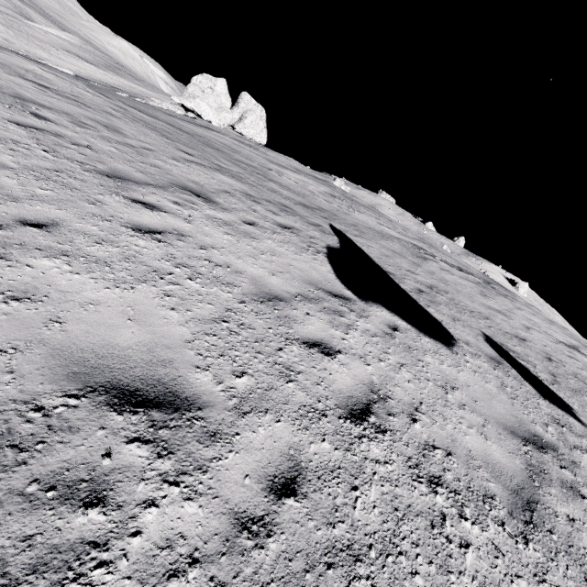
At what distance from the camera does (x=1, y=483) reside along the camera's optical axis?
1680mm

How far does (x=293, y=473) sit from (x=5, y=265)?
3410 mm

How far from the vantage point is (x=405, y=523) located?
2.57m

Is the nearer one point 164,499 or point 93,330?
point 164,499

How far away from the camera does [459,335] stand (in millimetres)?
7379

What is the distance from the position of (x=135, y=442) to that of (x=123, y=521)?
1.60ft

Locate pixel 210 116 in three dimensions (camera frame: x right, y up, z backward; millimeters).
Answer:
(-10455, 22239, -36969)

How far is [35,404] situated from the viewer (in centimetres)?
207

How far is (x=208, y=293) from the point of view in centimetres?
406

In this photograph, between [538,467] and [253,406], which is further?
[538,467]

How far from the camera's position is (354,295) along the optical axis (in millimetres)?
6379

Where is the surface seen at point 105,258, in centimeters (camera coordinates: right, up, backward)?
(-236, 44, -369)

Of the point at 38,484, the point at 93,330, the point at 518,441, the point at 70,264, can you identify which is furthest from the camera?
the point at 518,441

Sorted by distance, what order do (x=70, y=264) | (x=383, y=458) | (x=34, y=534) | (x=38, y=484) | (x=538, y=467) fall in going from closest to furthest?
(x=34, y=534), (x=38, y=484), (x=383, y=458), (x=70, y=264), (x=538, y=467)

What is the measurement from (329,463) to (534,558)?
89.0 inches

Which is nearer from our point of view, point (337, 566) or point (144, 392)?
point (337, 566)

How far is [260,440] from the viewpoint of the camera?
2596mm

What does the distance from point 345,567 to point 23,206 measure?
5214 mm

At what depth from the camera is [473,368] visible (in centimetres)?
604

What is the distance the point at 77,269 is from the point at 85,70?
5062 cm

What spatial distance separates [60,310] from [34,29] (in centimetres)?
6564

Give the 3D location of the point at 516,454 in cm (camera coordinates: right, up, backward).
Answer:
(319, -230, -419)

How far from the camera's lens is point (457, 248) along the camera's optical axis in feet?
258
